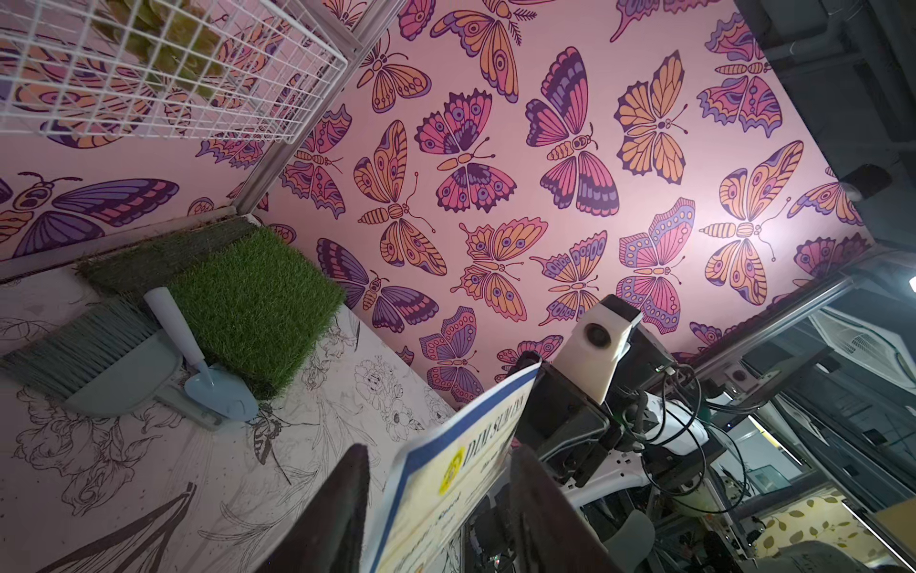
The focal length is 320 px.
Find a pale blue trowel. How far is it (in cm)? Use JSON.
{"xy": [214, 388], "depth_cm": 42.1}
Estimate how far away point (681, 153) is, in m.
0.659
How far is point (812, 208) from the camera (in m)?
0.674
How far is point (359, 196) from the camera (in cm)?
73.2
